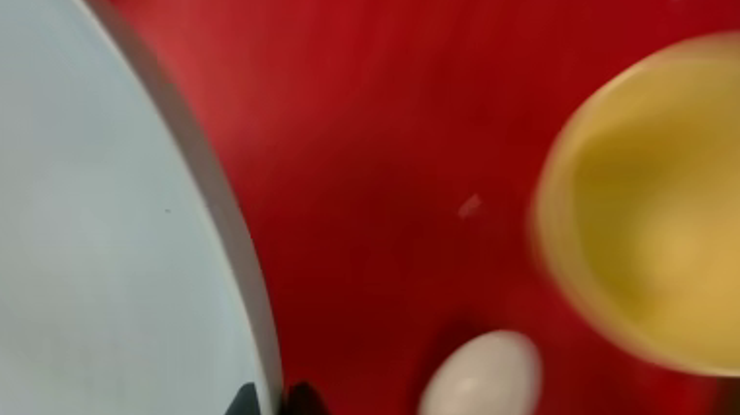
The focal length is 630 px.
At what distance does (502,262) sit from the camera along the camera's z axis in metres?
0.217

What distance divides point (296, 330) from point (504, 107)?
10.4 centimetres

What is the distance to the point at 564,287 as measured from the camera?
0.214m

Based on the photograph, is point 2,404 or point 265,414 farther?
point 2,404

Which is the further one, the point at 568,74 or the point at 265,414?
the point at 568,74

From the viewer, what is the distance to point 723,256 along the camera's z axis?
7.98 inches

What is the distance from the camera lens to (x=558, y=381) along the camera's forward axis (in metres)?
0.214

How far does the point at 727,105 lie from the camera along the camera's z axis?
196mm

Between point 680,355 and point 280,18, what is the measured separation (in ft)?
0.552

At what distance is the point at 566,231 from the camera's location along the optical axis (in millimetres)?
209

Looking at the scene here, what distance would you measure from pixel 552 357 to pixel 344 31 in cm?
12.9

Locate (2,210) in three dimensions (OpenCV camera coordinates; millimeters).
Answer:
(-71, 1, 113)

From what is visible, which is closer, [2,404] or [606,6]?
[2,404]

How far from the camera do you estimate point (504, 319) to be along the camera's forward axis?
21.6 centimetres

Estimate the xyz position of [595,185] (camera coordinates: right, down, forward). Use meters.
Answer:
(0.068, -0.007, 0.206)

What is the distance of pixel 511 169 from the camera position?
0.217 metres

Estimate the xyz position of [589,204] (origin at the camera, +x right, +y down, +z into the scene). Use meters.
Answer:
(0.067, -0.001, 0.207)

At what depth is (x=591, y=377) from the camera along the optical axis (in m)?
0.213

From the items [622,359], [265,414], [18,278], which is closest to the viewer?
[265,414]

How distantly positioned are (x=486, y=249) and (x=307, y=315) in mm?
65

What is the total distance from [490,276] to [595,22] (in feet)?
0.294

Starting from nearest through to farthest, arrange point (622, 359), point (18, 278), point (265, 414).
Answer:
point (265, 414) → point (18, 278) → point (622, 359)

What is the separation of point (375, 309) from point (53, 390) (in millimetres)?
120
